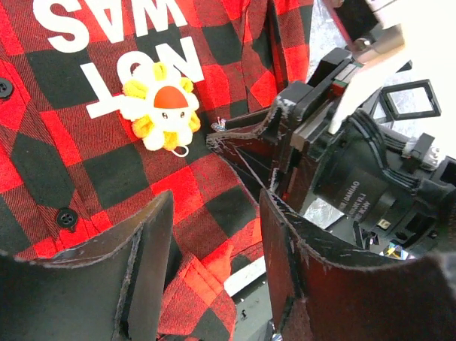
Question: If this photo were flipped vertically, which side would the garment located at <57, 149> be on, left or right?
Answer: Left.

Question: Turning the image 90 degrees clockwise, in which half would the garment located at <57, 149> land, top or bottom?
Answer: Top.

